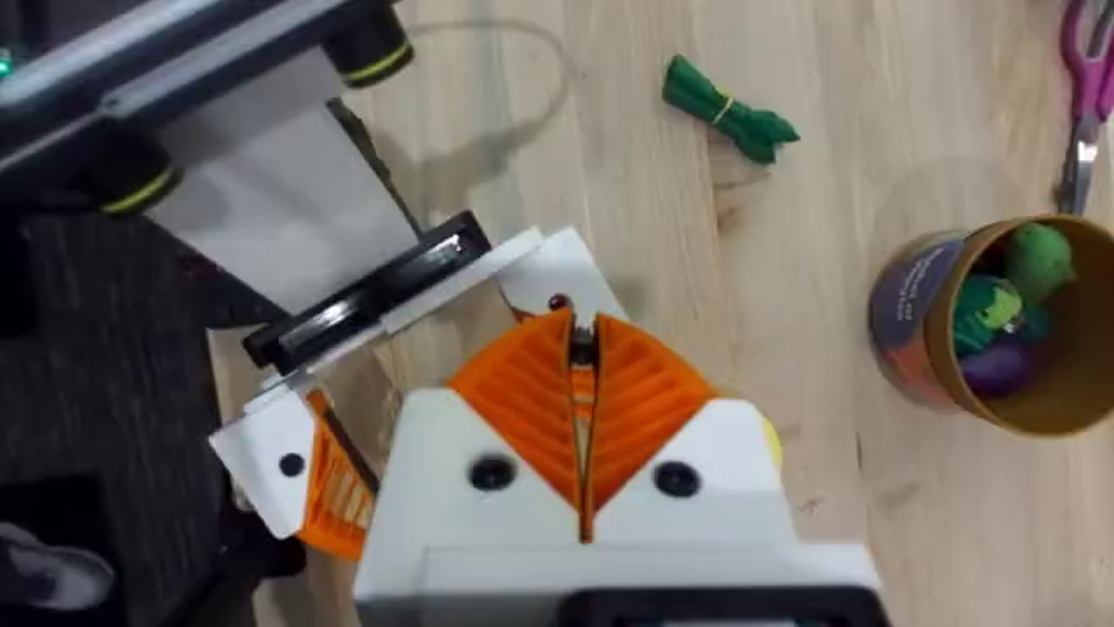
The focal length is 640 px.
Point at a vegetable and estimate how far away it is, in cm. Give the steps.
Position in the image: (730, 108)
Edge pixels: (665, 77), (779, 146)
Size in pixels = √((779 - 665)² + (146 - 77)²) = 133 px
Actual size ≈ 9.4 cm
Depth = focal length · actual size / size in pixels = 640 · 9.4 / 133 = 45.2 cm
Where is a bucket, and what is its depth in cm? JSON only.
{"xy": [921, 310], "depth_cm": 40.8}
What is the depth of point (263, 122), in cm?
16.4
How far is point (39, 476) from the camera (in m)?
1.238
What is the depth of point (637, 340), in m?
0.180
